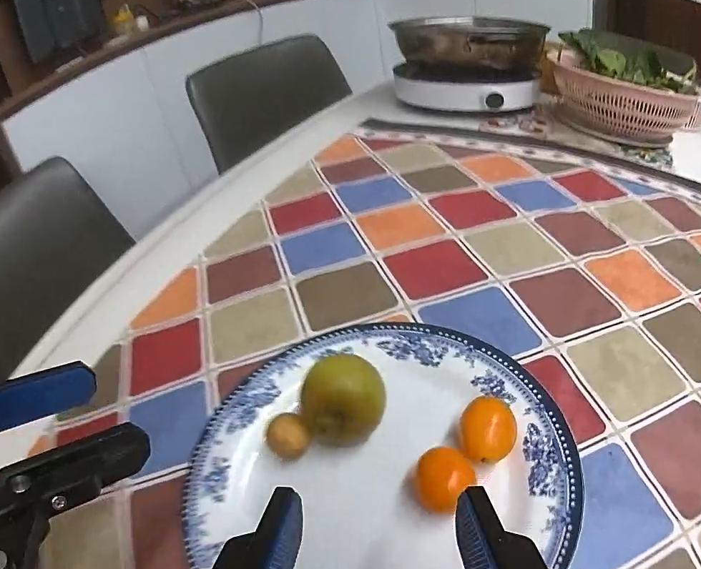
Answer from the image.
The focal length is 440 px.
Who is nearer to the camera, the point at <198, 151> or the point at <473, 201>? Answer in a sentence.
Answer:
The nearer to the camera, of the point at <198, 151> and the point at <473, 201>, is the point at <473, 201>.
Measure the straight-line distance from the point at <33, 189> to the point at <198, 151>. Answer in a sentence.
Answer:
distance from the point at <33, 189> to the point at <198, 151> is roughly 20.6 inches
Estimate the distance from the camera to the point at <172, 73>. Answer in a sentence.
Answer:
Relative to the camera, the point at <172, 73> sits at a depth of 38.6 inches.
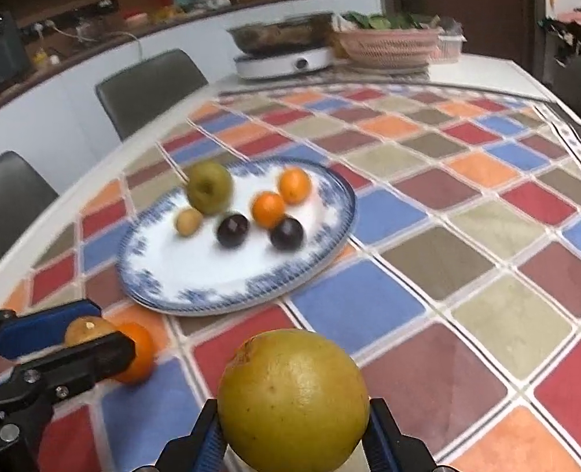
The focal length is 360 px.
Who is nearer to the camera, the point at <224, 258> or the point at <317, 103>? Answer in a sentence.
Answer:
The nearer to the camera, of the point at <224, 258> and the point at <317, 103>, is the point at <224, 258>.
Measure the straight-line distance from the point at <327, 93> to the point at <311, 415>. Answer in a sentence.
Answer:
distance from the point at <327, 93> to the point at <311, 415> is roughly 24.8 inches
Estimate the distance from the camera to the point at <271, 71>. Answer in a sentence.
Answer:
Relative to the camera, the point at <271, 71> sits at a depth of 30.0 inches.
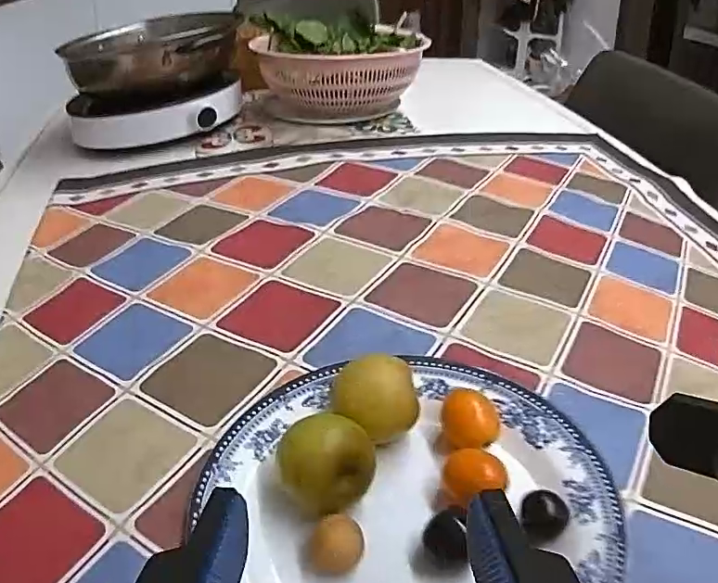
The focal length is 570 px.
Who is nearer to the camera, the point at <573, 417> or the point at <630, 249>? Answer in a sentence.
Answer:
The nearer to the camera, of the point at <573, 417> and the point at <630, 249>, is the point at <573, 417>.
Measure the straight-line distance from the point at <283, 5> to the point at <630, 249>. Answer in a sentence.
Answer:
distance from the point at <283, 5> to the point at <630, 249> is roughly 40.9 inches
Estimate the distance from the camera to the point at <237, 266>. Answer in a sentence.
Answer:
Relative to the camera, the point at <237, 266> sits at a depth of 18.1 inches.
